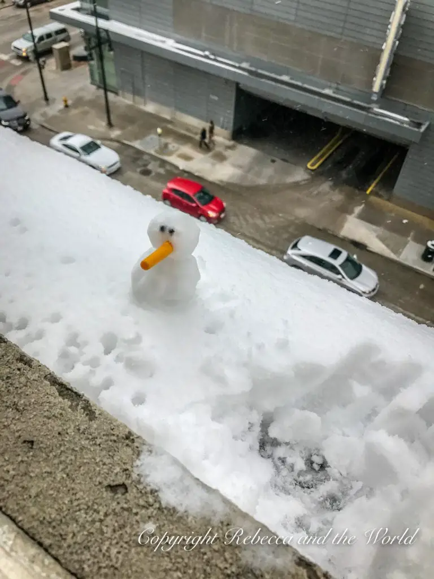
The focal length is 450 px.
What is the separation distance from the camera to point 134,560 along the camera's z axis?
2.26 m

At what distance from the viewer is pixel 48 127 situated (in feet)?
58.6

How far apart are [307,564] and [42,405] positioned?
1791 millimetres

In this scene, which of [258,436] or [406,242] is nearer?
[258,436]

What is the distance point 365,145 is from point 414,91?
5.48 meters

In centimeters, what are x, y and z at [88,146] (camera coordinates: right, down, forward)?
(-455, -506, 1580)

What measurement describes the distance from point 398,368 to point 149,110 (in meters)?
18.2

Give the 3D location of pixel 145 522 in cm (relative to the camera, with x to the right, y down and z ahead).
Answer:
(-39, 126, 242)

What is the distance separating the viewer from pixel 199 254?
5.05 m

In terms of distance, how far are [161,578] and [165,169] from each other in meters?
15.3

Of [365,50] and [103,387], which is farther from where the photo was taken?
[365,50]

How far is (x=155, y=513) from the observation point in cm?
247

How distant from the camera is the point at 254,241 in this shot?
45.4ft

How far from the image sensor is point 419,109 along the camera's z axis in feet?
42.8

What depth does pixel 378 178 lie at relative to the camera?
16516 millimetres

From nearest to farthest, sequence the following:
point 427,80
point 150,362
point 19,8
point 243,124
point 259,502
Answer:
point 259,502 → point 150,362 → point 427,80 → point 243,124 → point 19,8

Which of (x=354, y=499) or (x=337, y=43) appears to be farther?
(x=337, y=43)

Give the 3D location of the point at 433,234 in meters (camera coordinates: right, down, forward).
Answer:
(7.06, -1.80, 14.53)

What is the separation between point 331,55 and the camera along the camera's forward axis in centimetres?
1345

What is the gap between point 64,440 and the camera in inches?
105

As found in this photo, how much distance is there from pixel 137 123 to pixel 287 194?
734 cm

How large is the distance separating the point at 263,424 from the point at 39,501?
71.3 inches

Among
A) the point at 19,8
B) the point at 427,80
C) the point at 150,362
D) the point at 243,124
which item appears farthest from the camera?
the point at 19,8
